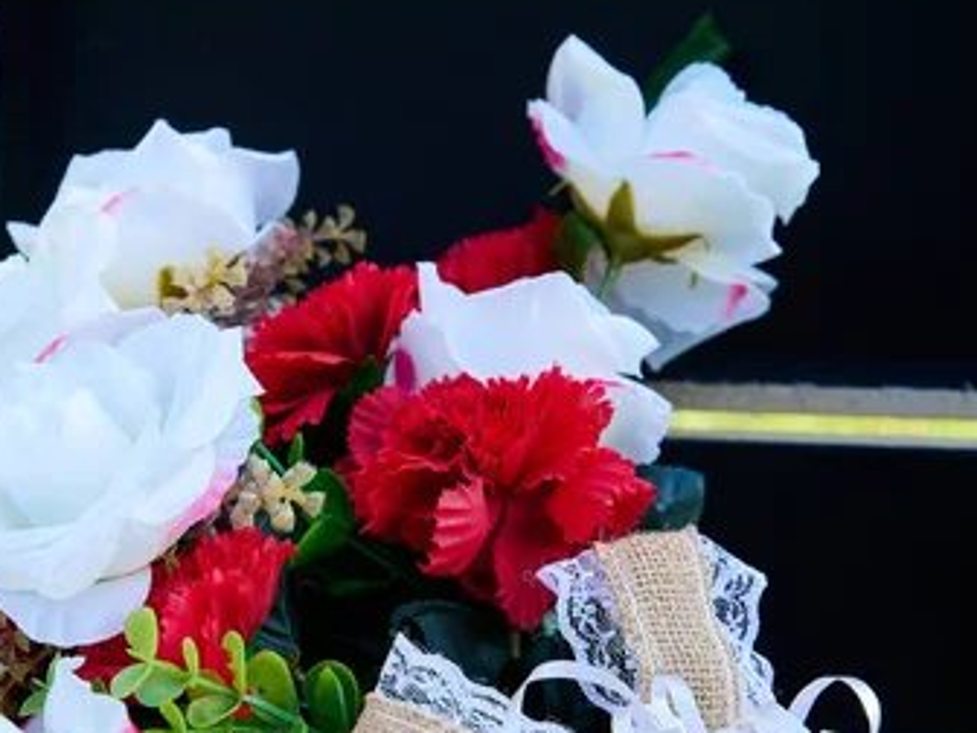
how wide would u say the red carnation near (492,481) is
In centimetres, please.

It's about 8 centimetres across.

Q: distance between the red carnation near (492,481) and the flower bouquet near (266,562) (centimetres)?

roughly 7 centimetres

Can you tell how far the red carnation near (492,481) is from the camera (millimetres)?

The depth is 821 millimetres.

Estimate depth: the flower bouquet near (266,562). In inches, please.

Roughly 31 inches from the viewpoint.

